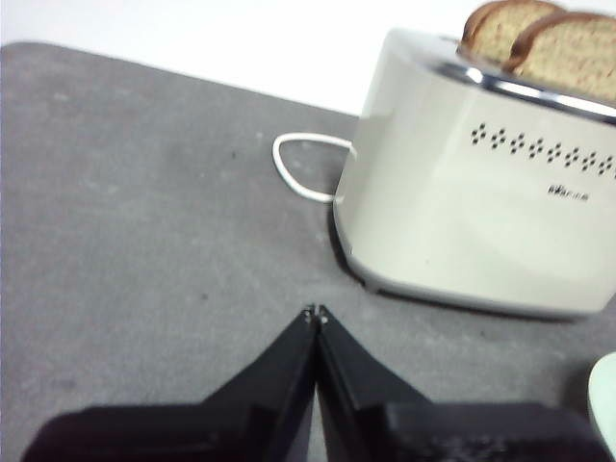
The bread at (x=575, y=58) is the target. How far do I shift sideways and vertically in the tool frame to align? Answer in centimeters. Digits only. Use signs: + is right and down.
16.8, -7.8
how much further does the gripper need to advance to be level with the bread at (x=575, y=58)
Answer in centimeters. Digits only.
19.0
